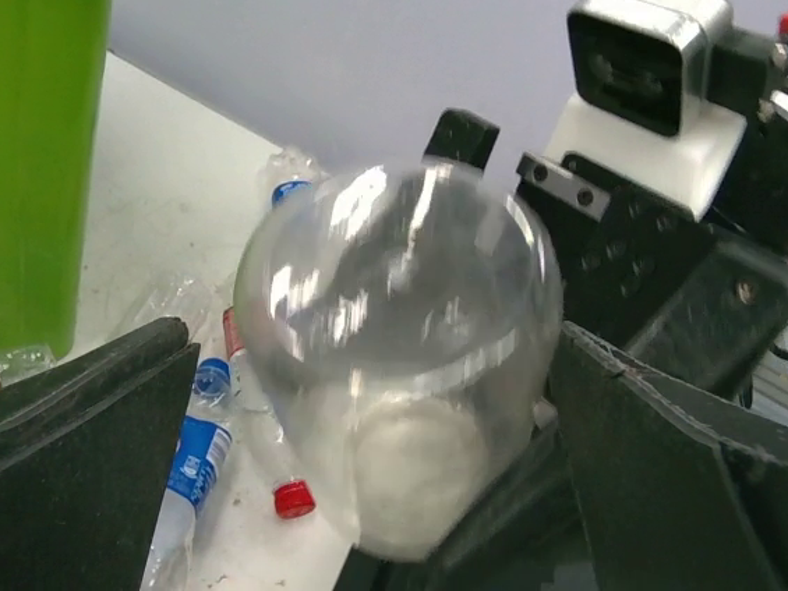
Operator: Compared with the gripper, is the bottle seen at x=204, y=443 farther left?
(A) No (B) Yes
Robot: (B)
Operator: Looking at the image, are the gripper's fingertips to the left or to the right of the lid seen at x=289, y=510?
(A) left (B) right
Robot: (B)
Operator: In the direction the gripper is pointing, would moving 9 centimeters take the fingertips beyond the lid seen at x=289, y=510?
(A) Yes (B) No
Robot: (A)
Operator: Does the gripper overshoot the bottle seen at x=204, y=443 with its fingertips when it advances 10 centimeters in its pointing direction?
(A) Yes (B) No
Robot: (A)
